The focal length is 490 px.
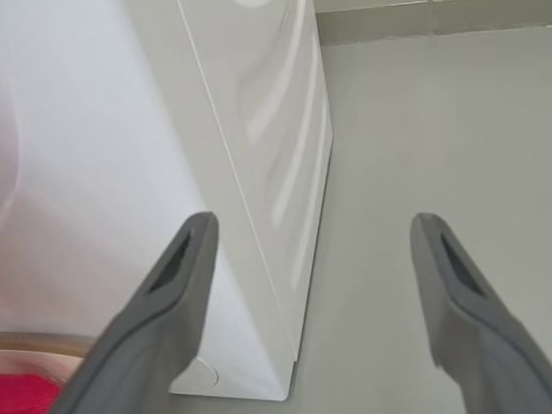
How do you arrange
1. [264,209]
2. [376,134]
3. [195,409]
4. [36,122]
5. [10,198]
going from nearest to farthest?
[36,122] → [10,198] → [264,209] → [195,409] → [376,134]

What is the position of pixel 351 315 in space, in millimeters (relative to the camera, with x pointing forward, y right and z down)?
(615, 95, 136)

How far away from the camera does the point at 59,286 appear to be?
422mm

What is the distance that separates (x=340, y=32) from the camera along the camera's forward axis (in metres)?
1.151

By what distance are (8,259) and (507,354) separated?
1.372 feet

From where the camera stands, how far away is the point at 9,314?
0.470 metres

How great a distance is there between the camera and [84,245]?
14.73 inches

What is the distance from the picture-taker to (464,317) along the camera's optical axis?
80 millimetres

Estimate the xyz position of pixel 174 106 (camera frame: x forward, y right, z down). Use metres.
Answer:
(0.284, -0.059, -0.058)

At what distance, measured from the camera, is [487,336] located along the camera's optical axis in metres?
0.076

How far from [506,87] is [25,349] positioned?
89.3 cm

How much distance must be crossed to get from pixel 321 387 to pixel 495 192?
0.397m

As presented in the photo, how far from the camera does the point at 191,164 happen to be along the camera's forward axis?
0.305 m

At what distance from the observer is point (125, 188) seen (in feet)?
1.057

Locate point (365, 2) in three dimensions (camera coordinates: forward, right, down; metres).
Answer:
(1.121, 0.211, -0.483)

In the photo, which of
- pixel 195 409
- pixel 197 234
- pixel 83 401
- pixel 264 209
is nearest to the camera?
pixel 83 401

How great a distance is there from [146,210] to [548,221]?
1.864ft

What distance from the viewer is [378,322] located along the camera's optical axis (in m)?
0.598

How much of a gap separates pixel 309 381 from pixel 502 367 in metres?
0.520

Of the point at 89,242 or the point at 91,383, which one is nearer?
the point at 91,383

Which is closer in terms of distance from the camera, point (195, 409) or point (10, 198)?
point (10, 198)

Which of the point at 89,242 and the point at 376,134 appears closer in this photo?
the point at 89,242

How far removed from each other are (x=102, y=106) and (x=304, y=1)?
1.513 feet
